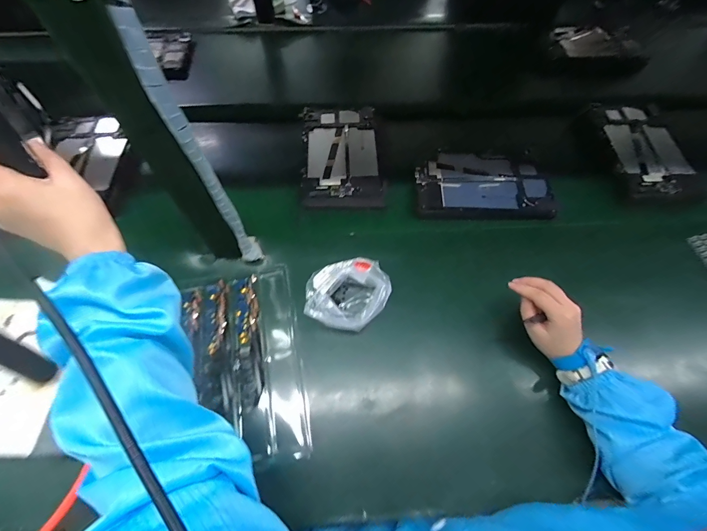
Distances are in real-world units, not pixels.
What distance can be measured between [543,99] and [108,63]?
3.376 ft

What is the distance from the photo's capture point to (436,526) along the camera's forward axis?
13.91 inches

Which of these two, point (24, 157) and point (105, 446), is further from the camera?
point (24, 157)

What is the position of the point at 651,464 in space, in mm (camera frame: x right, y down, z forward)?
(322, 216, 355)

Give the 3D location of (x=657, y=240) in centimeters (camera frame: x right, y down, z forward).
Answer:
(60.1, -5.0, 64.7)

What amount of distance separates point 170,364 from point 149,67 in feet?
0.823

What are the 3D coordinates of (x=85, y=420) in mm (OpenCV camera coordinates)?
(-205, 118, 250)

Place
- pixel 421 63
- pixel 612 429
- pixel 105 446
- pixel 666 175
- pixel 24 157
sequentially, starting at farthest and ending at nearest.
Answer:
1. pixel 421 63
2. pixel 666 175
3. pixel 612 429
4. pixel 24 157
5. pixel 105 446

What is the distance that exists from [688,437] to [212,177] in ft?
1.976

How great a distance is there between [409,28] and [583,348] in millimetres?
1327

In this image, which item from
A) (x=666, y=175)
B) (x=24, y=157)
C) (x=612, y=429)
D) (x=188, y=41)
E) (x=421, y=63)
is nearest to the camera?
(x=24, y=157)

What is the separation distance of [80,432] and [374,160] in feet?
1.845

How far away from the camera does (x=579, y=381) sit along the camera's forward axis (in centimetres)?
41.5

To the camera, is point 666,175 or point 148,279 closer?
point 148,279

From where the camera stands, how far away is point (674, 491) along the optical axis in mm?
336

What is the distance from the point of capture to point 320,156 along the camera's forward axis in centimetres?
63.4

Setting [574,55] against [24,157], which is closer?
[24,157]

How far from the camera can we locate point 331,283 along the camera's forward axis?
18.53 inches

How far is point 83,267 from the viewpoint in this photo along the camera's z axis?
276 mm

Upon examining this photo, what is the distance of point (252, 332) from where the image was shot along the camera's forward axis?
474 millimetres

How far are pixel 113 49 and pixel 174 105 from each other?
2.19 inches

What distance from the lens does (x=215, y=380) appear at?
1.449ft

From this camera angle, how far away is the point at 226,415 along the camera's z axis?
16.64 inches
